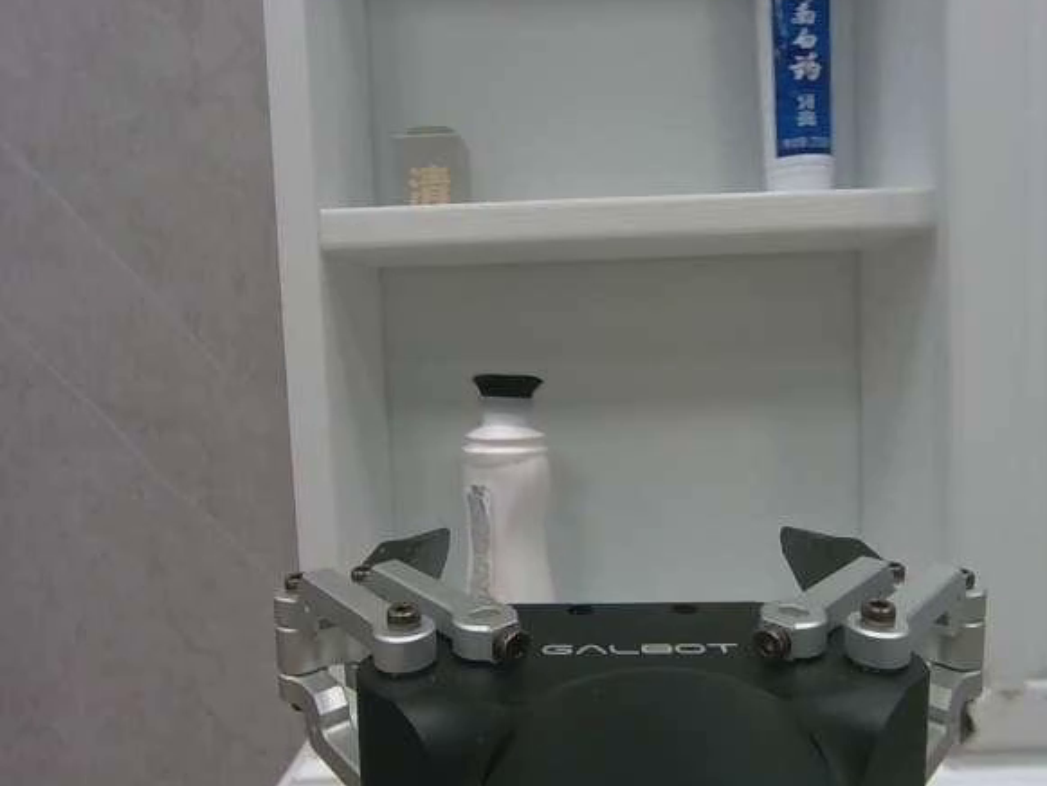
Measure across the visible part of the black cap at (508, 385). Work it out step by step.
Real size ≈ 2.9 cm
Edges: (476, 385), (539, 385)
Size in pixels = 539 − 476 = 63 px
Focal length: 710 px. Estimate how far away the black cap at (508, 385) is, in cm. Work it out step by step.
Depth = focal length × real size / size in pixels = 710 × 2.9 / 63 = 32.7 cm
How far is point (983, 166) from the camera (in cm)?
28.3
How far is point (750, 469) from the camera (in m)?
0.409
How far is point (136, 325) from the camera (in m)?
0.407
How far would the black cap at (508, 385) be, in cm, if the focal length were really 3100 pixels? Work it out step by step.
Depth = focal length × real size / size in pixels = 3100 × 2.9 / 63 = 142.7 cm
